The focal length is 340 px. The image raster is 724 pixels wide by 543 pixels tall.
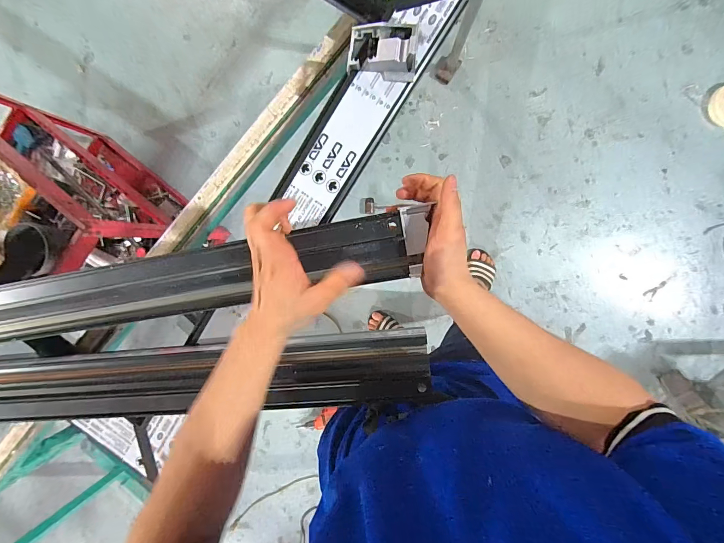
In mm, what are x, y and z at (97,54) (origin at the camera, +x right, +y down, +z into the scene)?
(-1080, -886, 1396)

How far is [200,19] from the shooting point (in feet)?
4.52

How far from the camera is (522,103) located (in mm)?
1322

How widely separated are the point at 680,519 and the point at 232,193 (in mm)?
578

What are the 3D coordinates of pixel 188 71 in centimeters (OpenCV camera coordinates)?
(-69.8, -80.3, 137.6)

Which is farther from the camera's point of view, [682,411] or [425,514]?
[682,411]

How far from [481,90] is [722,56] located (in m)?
0.91

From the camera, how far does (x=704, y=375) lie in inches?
51.90

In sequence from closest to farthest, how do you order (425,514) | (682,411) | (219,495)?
(425,514)
(219,495)
(682,411)

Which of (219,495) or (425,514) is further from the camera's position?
(219,495)

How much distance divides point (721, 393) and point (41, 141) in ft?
8.38

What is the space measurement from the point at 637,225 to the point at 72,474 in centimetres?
271.7

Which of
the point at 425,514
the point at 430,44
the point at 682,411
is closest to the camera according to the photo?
the point at 425,514

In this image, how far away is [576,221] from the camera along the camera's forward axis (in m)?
1.32

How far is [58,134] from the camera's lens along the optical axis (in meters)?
1.01

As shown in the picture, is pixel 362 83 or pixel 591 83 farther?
pixel 591 83

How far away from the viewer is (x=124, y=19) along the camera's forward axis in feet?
4.56

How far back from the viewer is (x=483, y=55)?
1310mm

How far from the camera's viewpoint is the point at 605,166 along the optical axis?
129.7 cm

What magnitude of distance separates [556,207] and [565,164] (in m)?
0.16

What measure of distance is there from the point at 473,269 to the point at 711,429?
101.7cm

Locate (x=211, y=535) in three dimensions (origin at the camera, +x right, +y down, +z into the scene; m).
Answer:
(-0.144, 0.252, 0.326)

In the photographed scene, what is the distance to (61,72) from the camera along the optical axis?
4.562ft
